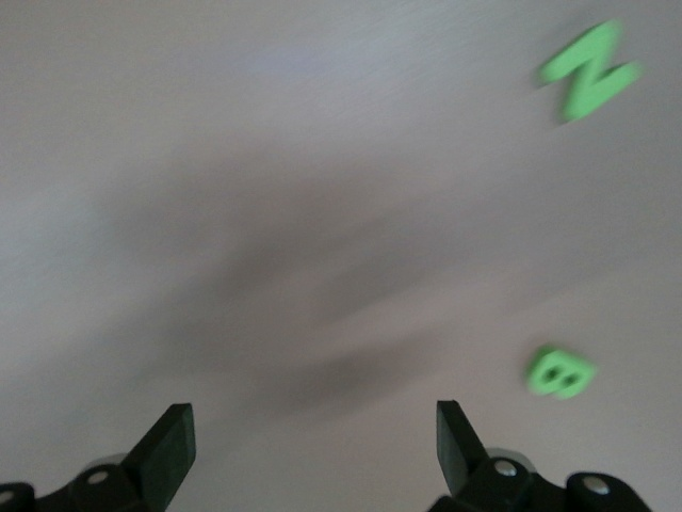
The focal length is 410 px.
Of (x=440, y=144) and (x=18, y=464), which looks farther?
(x=18, y=464)

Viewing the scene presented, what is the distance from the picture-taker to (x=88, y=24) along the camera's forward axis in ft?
0.56

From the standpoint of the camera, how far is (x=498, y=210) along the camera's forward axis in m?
0.20

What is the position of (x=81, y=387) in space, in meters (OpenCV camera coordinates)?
(-0.142, 0.070, 0.221)

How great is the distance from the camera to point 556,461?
255mm

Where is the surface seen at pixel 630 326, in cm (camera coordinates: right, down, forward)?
(16.1, 3.9, 22.8)

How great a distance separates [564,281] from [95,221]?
23.8 cm

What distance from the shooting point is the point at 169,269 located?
0.669 feet

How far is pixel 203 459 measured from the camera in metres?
0.24

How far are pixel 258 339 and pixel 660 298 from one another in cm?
22.0

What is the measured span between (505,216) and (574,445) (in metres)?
0.16

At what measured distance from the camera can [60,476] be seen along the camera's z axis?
237mm

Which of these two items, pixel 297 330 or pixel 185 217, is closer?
pixel 185 217

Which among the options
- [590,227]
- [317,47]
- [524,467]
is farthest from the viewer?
[590,227]

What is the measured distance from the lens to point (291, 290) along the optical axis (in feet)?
0.69

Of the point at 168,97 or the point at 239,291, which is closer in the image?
the point at 168,97

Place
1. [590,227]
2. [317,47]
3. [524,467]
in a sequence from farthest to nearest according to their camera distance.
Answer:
[590,227]
[317,47]
[524,467]

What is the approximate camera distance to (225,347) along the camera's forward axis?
0.22m

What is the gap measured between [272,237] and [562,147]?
14.6 cm

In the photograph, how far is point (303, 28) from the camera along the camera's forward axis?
175 millimetres

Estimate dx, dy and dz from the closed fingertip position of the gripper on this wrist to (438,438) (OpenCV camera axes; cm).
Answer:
(4.5, 0.4, -1.8)

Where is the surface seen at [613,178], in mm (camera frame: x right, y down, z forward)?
(134, -39, 202)

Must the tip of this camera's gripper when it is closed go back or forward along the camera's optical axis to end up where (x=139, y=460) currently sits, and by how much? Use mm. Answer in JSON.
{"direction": "back", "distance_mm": 51}

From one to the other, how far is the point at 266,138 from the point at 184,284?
83mm

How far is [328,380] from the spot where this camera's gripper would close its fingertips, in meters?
0.06

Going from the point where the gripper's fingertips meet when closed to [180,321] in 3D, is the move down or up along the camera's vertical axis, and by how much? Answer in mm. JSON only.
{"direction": "up", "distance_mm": 27}

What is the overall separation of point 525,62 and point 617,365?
0.18 meters
